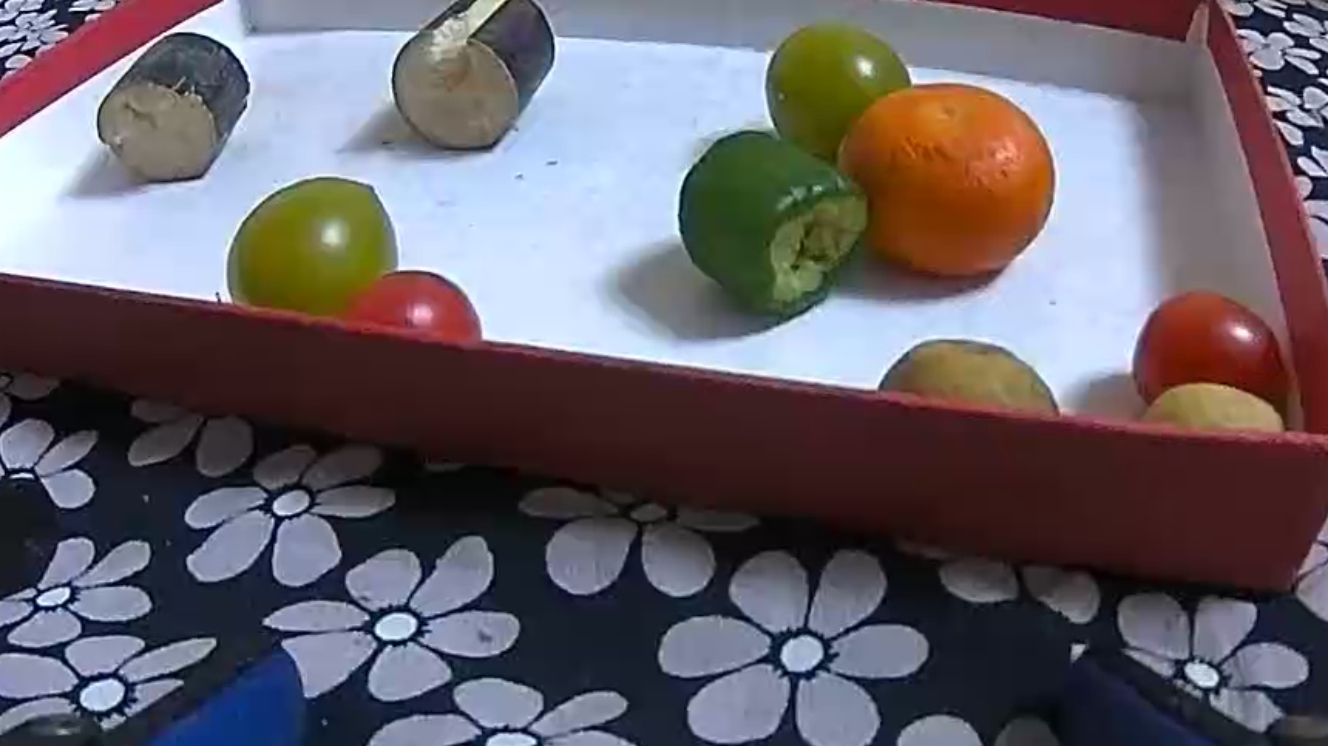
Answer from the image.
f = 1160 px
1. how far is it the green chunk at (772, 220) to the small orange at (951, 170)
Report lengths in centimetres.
roughly 3.9 cm
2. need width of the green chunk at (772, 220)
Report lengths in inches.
Best guess: 1.4 in.
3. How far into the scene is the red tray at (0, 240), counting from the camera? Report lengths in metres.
The red tray at (0, 240) sits about 0.273 m away.
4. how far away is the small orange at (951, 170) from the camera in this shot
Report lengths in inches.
I'd say 8.6 in.
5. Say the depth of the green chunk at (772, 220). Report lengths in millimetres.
The camera is 211 mm from the green chunk at (772, 220).
